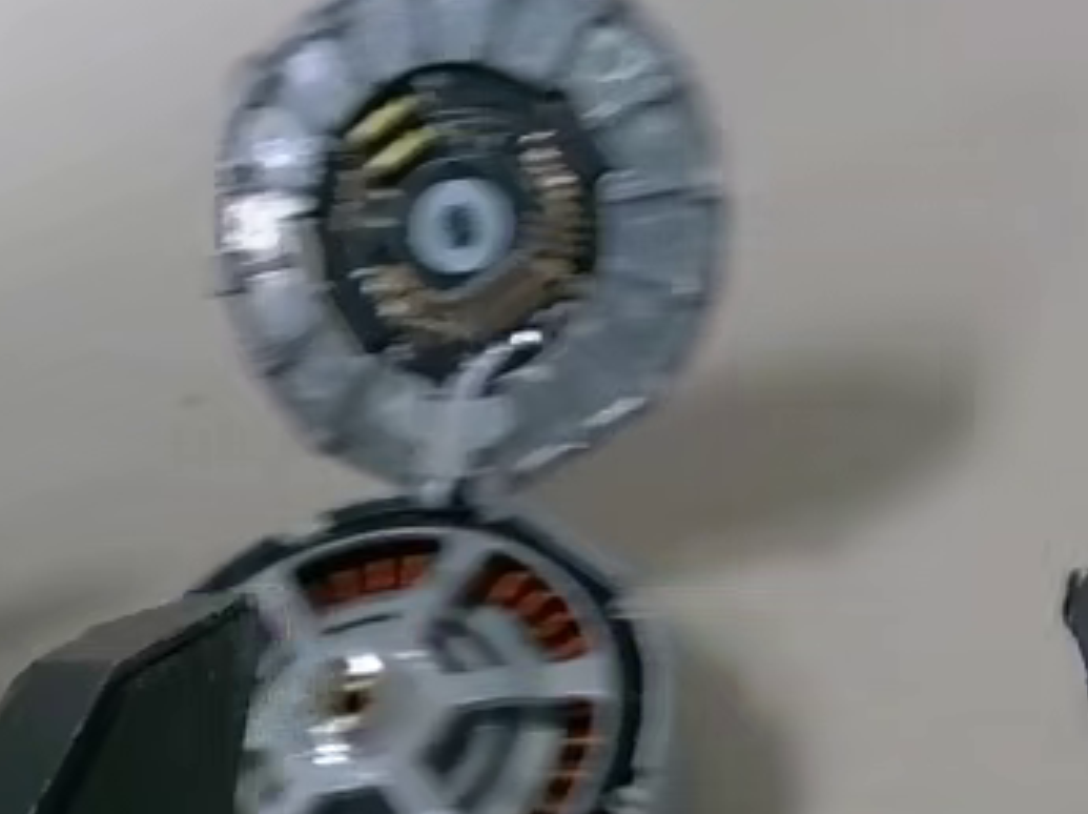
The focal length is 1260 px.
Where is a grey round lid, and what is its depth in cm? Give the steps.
Pixel: (468, 235)
Opposite edges: (262, 376), (674, 53)
Span in pixels = √((674 - 262)² + (376 - 53)²) = 524 px
Real span ≈ 8.8 cm
Distance = focal length × real span / span in pixels = 1260 × 8.8 / 524 = 21.2 cm
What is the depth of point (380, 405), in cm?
21.7
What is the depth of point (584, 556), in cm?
20.4
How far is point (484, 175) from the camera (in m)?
0.210
